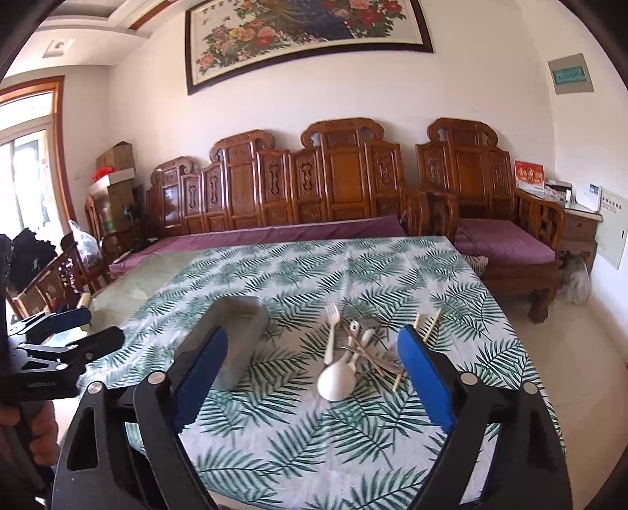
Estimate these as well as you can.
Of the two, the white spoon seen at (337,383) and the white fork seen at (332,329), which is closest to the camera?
white spoon
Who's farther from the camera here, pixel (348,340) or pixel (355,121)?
pixel (355,121)
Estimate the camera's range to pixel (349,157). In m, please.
1.37
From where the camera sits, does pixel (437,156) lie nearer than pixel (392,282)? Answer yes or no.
no
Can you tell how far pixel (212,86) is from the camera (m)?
1.34
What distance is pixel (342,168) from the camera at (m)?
1.40
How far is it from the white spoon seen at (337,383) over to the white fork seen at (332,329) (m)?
0.14
